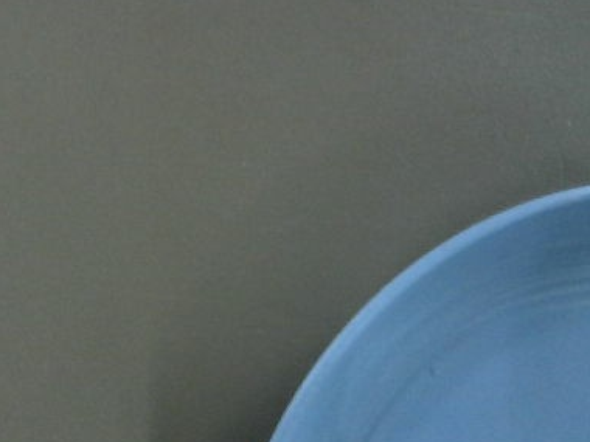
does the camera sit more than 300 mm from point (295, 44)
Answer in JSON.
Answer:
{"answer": false}
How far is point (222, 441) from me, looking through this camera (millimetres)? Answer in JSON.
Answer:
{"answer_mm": 169}
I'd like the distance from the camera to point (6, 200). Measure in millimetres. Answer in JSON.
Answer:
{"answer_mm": 170}
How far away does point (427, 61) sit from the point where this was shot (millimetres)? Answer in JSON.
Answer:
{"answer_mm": 193}
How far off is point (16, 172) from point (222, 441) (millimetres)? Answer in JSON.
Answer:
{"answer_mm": 82}
